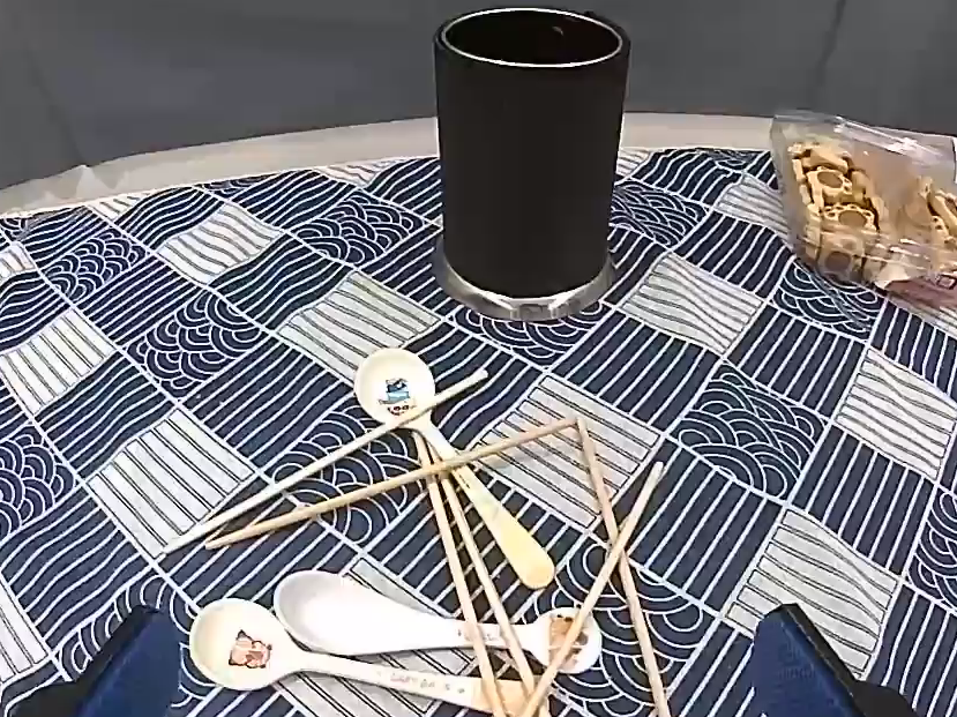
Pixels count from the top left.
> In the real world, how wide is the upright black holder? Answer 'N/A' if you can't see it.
3.9 inches
